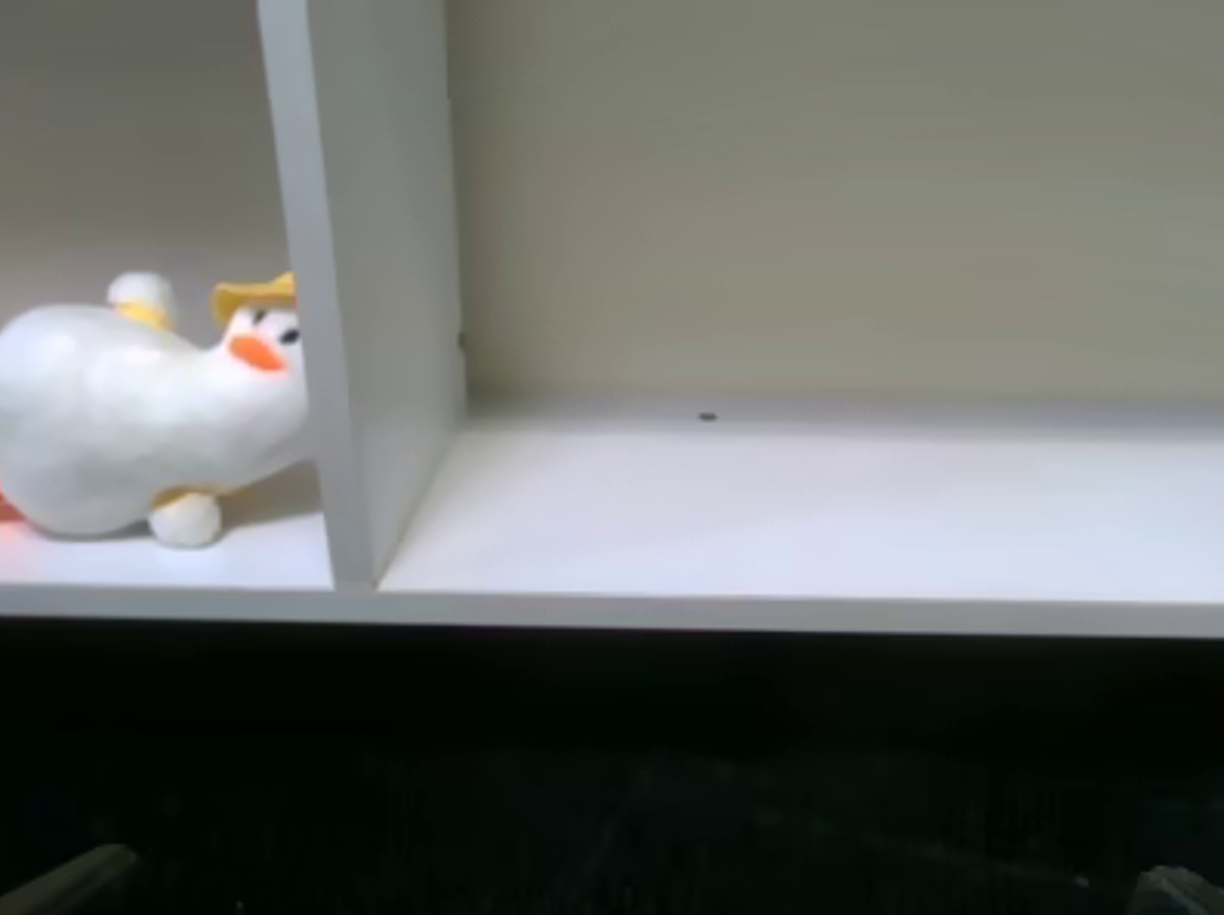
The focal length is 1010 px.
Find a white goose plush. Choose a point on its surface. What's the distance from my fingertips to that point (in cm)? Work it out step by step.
Where the fingertips would meet: at (642, 874), depth ≈ 9.9 cm
White goose plush: at (140, 420), depth ≈ 31.9 cm
Forward = object depth - fingertip depth = 31.9 - 9.9 = 22.0 cm
Right of the fingertips ≈ -15.8 cm
Down from the fingertips ≈ -7.6 cm
Distance = sqrt(forward^2 + right^2 + down^2) = sqrt(22.0^2 + (-15.8)^2 + (-7.6)^2) = 28.1 cm
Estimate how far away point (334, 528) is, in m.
0.311
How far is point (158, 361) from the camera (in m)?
0.322
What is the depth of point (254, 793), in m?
0.368
